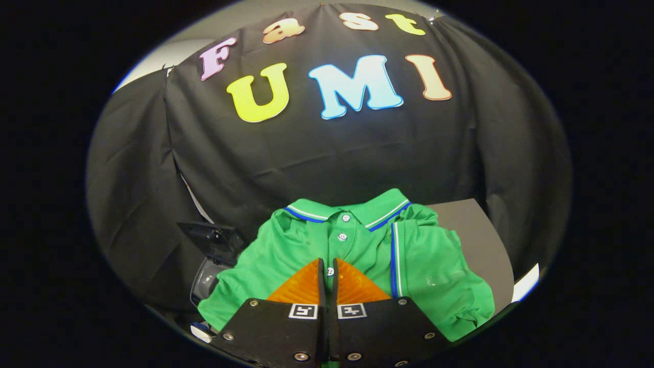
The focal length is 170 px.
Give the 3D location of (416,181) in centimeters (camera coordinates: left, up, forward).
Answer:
(-41.7, 5.2, 75.0)

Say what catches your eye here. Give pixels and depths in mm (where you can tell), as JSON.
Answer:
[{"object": "washing machine", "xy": [209, 266], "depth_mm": 469}, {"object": "black cloth wall", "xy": [331, 153], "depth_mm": 744}, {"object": "green polo shirt", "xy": [409, 266]}, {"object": "grey counter", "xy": [485, 245]}]

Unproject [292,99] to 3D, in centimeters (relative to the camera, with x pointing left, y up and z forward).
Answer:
(17.6, 46.7, 63.1)

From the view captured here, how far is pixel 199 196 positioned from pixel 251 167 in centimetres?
41.9

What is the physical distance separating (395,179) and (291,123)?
0.569m

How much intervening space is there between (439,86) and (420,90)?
109 millimetres

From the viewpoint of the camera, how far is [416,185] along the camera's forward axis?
2.499ft

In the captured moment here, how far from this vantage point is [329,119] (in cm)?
66.8

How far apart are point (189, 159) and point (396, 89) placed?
1.106 m

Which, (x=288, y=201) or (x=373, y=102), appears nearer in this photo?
(x=373, y=102)

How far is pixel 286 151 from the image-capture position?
746 millimetres

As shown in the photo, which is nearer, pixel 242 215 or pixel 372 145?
pixel 372 145

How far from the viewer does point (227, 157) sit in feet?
2.396

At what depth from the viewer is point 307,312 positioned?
6.2 centimetres

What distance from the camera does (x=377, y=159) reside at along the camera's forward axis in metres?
0.726

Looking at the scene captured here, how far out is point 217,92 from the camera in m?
0.559

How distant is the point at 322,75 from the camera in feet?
1.821

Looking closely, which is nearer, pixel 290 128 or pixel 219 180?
pixel 290 128
